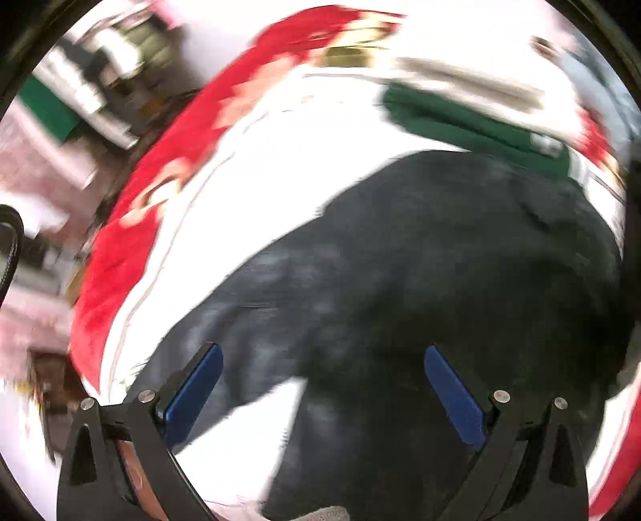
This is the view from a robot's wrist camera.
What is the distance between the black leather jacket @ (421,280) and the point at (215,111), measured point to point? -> 50.1 cm
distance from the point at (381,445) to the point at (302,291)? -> 17.2 cm
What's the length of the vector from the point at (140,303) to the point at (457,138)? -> 51.2 cm
